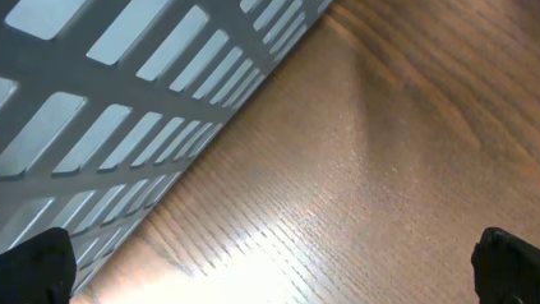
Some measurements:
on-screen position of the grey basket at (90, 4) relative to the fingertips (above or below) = above
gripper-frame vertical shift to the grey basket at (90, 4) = up: 5.5 centimeters
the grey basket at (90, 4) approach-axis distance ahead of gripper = 1.0 centimeters
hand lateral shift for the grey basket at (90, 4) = left: 3.4 centimeters
